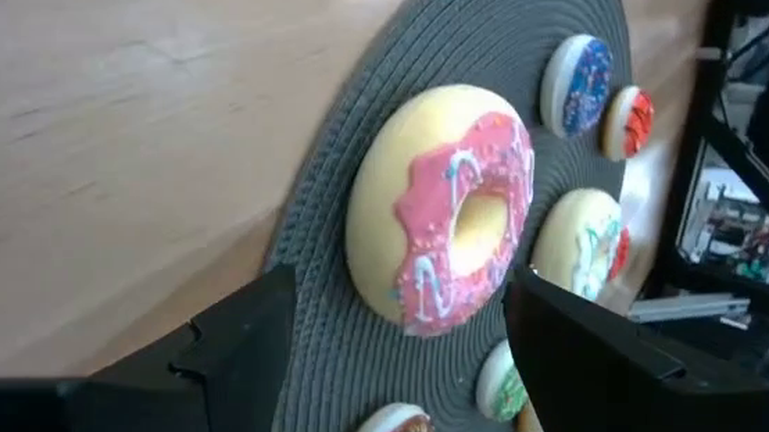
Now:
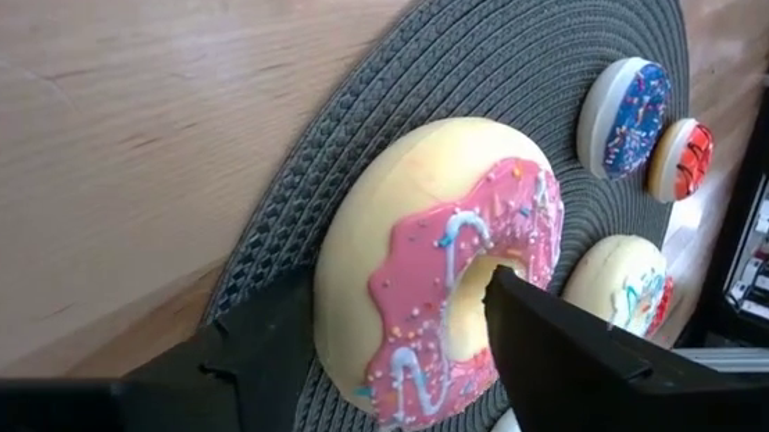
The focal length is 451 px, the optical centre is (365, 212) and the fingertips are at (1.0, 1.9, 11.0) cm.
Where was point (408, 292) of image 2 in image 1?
[425, 212]
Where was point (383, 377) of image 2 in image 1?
[409, 280]
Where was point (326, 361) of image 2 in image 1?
[363, 279]
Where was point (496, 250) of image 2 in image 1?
[484, 186]
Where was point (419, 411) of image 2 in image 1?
[435, 312]
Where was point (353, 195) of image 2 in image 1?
[375, 145]
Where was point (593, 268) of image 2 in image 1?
[560, 216]
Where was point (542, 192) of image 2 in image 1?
[516, 140]
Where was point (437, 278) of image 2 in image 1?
[446, 202]
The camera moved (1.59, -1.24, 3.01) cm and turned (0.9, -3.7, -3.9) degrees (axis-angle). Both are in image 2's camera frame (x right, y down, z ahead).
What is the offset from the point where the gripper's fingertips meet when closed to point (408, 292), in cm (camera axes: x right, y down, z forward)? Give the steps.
Match in image 1: (425, 212)
Lens distortion: small
Without the rotation = (425, 212) rotated by (-0.9, 3.7, 3.9) degrees = (455, 224)
Disparity in y = 224 - 292 = -68 px
Pixels from centre = 224 - 212 = 12 px
Depth = (focal length × move down - pixels from centre × move ahead) / disparity = (451 × (-1.24) - 12 × 3.01) / (-68) = (-559.24 - 36.12) / (-68) = -595.36 / (-68) = 8.8 cm
Right of the camera = (x - centre x) × depth / focal length = (408 - 365) × 8.8 / 451 = 0.8 cm
Down from the camera = (y - centre y) × depth / focal length = (292 - 212) × 8.8 / 451 = 1.6 cm
From the fingertips = (right, down, depth) - fingertips = (0.8, 1.6, 8.8) - (1.0, 1.9, 11.0) = (-0.2, -0.3, -2.2) cm
Would the fingertips close on that exact spot? maybe
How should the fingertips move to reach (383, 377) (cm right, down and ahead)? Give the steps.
Match in image 1: (409, 280)
Lens distortion: small
Without the rotation = (409, 280) rotated by (-0.9, 3.7, 3.9) degrees = (434, 292)
Disparity in y = 292 - 377 = -85 px
Pixels from centre = 292 - 212 = 80 px
Depth = (focal length × move down - pixels from centre × move ahead) / disparity = (451 × (-1.24) - 80 × 3.01) / (-85) = (-559.24 - 240.8) / (-85) = -800.04 / (-85) = 9.4 cm
Right of the camera = (x - centre x) × depth / focal length = (383 - 365) × 9.4 / 451 = 0.4 cm
Down from the camera = (y - centre y) × depth / focal length = (377 - 212) × 9.4 / 451 = 3.4 cm
From the fingertips = (right, down, depth) - fingertips = (0.4, 3.4, 9.4) - (1.0, 1.9, 11.0) = (-0.6, 1.5, -1.6) cm
Would the fingertips close on that exact spot? yes
